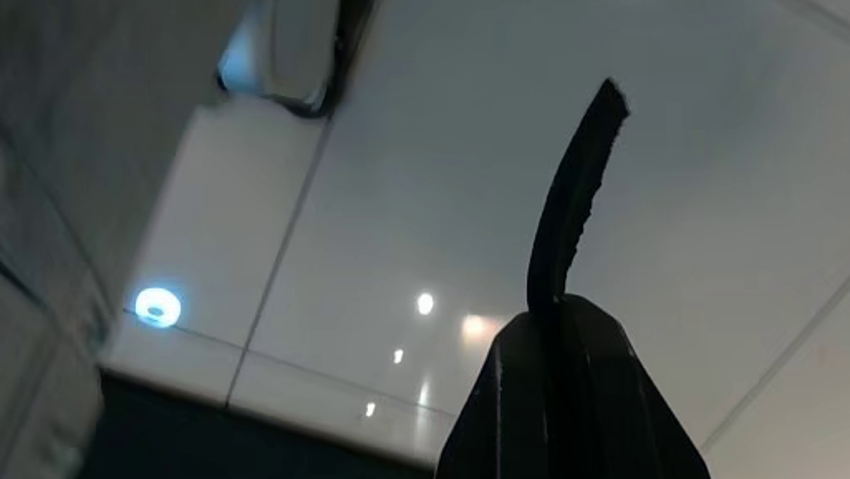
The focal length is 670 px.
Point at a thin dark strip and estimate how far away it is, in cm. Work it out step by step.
Pixel: (575, 194)
Opposite edges: (532, 312), (613, 82)
Apparent size = √((613 - 532)² + (312 - 82)²) = 244 px
Physical size ≈ 3.8 cm
Distance = focal length × physical size / apparent size = 670 × 3.8 / 244 = 10.4 cm
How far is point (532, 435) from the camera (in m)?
0.075
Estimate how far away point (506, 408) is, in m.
0.078
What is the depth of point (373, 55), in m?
0.608
